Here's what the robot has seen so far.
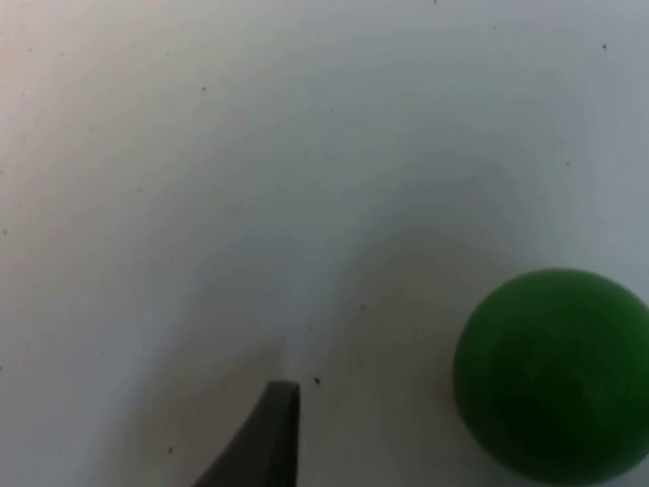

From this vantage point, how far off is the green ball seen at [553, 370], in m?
0.11

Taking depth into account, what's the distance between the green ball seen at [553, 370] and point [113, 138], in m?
0.12

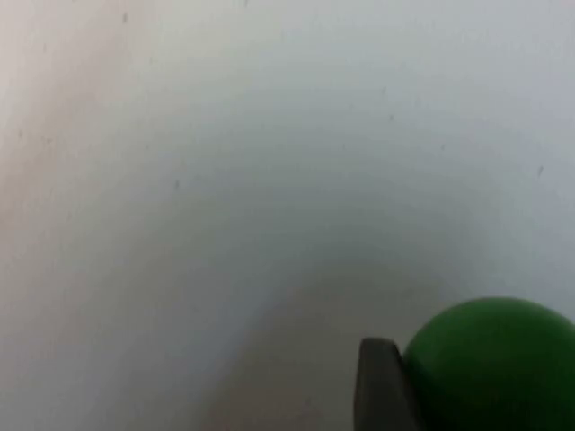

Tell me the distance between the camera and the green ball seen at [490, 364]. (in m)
0.10

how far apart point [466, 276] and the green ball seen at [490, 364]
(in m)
0.06

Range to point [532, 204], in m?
0.17

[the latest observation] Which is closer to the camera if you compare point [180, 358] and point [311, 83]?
point [180, 358]

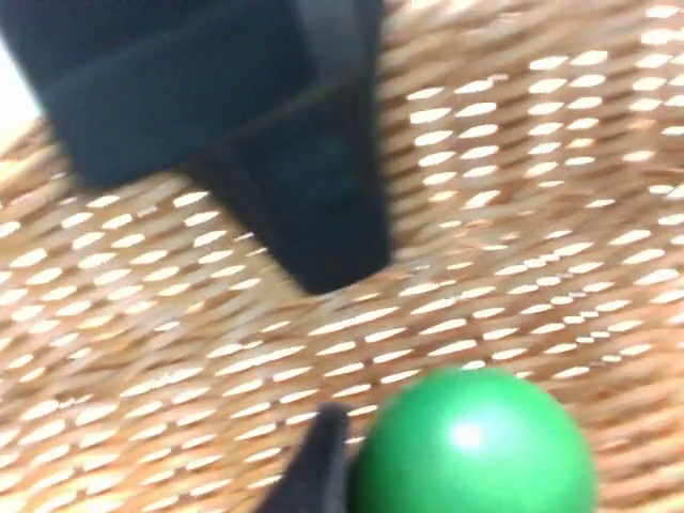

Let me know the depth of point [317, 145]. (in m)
0.11

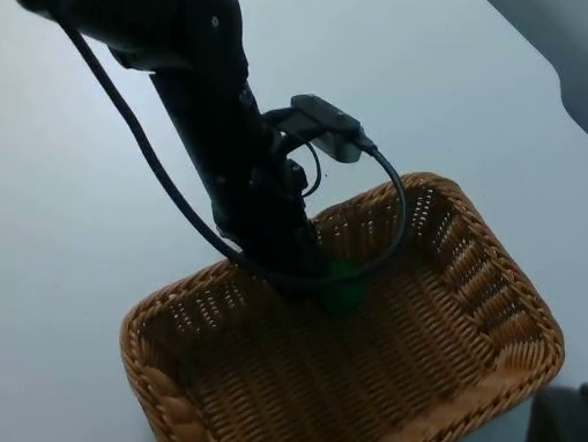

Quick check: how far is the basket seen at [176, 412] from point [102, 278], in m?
0.15

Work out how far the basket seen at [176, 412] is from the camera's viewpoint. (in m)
0.50

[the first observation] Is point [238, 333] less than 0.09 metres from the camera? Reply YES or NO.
NO.

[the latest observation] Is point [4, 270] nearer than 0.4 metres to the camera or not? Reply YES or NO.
NO.

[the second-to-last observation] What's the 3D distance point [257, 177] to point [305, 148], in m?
0.01

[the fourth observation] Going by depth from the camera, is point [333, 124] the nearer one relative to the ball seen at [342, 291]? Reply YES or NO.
YES.

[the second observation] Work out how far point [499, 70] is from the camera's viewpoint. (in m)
0.18

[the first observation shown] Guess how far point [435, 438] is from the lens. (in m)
0.14

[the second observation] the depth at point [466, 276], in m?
0.16

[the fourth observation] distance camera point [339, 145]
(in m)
0.49

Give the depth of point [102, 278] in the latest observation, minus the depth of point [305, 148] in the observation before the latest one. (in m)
0.48

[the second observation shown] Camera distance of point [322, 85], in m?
0.18

